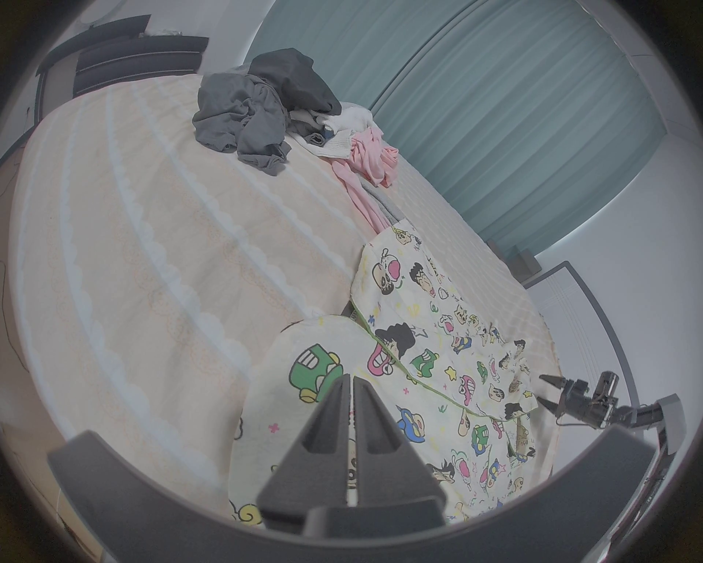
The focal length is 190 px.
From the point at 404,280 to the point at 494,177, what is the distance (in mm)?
1422

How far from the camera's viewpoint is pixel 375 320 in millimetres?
189

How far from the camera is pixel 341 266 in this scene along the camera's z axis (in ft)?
0.764

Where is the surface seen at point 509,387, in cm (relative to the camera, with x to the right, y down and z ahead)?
(37.4, 24.8, 32.6)

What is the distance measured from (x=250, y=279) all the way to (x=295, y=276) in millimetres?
45

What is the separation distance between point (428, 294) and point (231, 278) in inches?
10.60

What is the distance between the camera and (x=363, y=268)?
0.689 feet

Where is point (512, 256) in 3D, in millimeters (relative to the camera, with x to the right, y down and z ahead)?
(1399, -220, 1332)

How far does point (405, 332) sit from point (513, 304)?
0.765 meters

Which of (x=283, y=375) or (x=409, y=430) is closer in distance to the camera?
(x=283, y=375)

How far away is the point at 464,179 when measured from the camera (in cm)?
114.7

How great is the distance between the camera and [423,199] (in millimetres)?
682

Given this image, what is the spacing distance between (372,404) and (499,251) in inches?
73.16

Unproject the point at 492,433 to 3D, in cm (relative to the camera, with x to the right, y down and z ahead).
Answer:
(23.7, 25.4, 21.4)

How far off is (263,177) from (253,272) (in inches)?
6.46

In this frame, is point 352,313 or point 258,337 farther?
point 352,313

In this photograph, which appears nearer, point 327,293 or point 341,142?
point 327,293

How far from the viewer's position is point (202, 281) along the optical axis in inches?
5.20

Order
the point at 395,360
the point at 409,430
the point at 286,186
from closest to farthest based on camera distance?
the point at 409,430, the point at 395,360, the point at 286,186

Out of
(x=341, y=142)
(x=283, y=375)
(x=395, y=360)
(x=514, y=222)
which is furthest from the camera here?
(x=514, y=222)

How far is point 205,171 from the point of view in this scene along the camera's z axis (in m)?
0.184

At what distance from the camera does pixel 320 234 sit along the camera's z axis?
24.2cm

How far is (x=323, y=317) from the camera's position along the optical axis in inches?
6.37
